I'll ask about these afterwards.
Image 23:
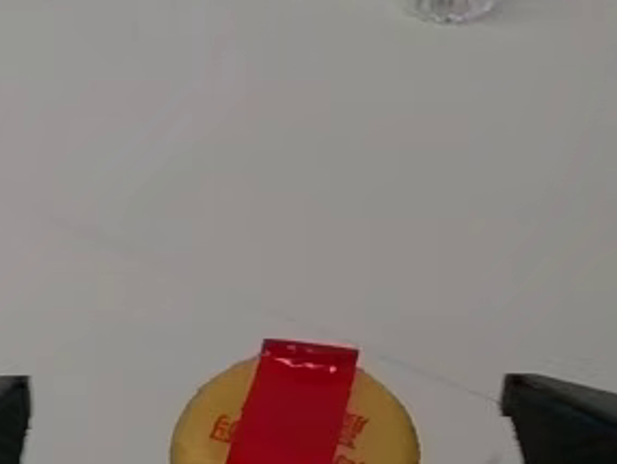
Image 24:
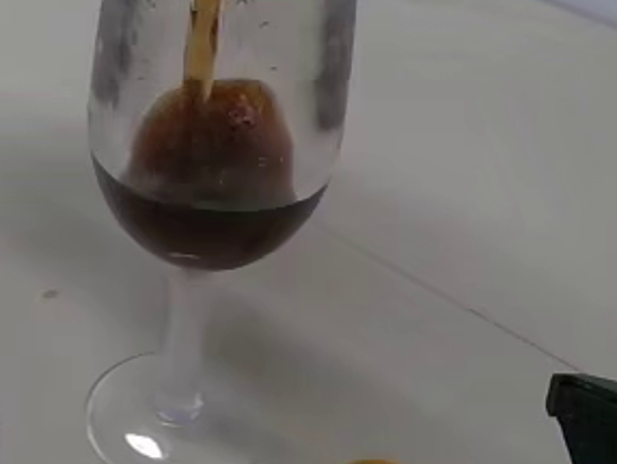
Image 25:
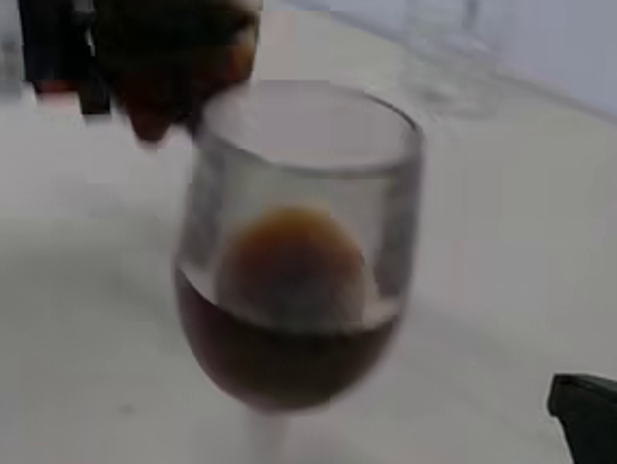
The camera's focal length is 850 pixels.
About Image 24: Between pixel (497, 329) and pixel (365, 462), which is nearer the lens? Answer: pixel (365, 462)
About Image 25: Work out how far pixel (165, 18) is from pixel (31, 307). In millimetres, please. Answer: 159 mm
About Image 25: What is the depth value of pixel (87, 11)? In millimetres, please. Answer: 350 mm
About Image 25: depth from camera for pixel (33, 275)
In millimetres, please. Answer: 434 mm
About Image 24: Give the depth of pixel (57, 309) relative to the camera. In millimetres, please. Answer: 344 mm
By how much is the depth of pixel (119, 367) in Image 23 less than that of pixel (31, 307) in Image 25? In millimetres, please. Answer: 74 mm
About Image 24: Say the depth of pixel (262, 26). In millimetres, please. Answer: 193 mm
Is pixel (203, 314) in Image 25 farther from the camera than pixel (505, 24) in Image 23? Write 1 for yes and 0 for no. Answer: 0
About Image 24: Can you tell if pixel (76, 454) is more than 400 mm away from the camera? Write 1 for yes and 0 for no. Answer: 0
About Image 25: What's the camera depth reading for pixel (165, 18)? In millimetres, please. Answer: 351 mm
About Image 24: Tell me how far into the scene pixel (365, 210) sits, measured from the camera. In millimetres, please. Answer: 446 mm
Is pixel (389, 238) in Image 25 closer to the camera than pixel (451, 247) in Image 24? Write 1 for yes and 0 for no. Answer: 1
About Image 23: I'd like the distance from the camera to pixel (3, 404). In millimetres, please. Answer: 86 mm
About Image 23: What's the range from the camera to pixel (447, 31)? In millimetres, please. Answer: 547 mm
